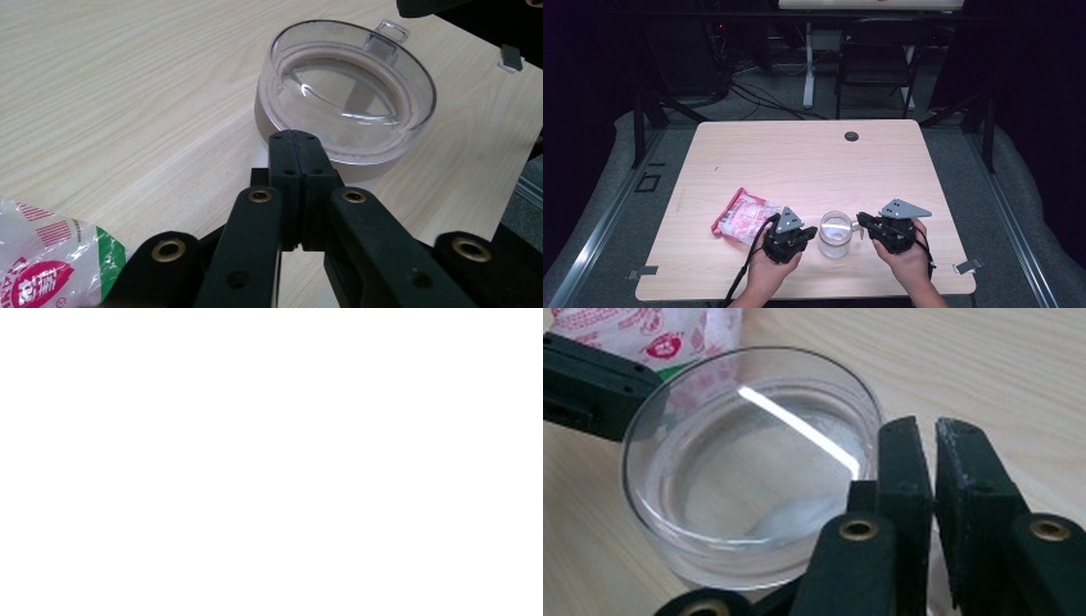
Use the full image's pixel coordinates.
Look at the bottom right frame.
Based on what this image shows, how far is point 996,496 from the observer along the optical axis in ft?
0.237

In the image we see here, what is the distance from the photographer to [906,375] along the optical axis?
0.957 feet

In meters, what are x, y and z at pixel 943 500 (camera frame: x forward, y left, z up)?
(0.091, -0.026, -0.008)

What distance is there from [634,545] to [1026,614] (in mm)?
225

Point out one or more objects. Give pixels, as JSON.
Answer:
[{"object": "cup", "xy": [748, 464]}]

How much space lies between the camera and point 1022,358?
0.926 feet

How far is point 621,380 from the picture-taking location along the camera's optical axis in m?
0.168

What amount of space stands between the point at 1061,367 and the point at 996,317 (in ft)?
0.210

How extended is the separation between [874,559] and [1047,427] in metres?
0.222

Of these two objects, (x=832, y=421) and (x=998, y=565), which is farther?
(x=832, y=421)

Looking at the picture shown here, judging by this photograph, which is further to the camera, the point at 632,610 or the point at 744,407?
the point at 632,610

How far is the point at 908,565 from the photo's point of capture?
77 millimetres

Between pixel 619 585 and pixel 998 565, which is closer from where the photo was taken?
pixel 998 565

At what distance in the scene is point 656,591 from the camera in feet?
0.779

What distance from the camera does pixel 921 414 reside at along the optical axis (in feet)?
0.887

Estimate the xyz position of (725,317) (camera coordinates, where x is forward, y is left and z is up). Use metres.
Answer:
(0.286, 0.053, 0.087)

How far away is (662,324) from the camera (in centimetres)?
28.6

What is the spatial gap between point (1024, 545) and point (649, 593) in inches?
8.22
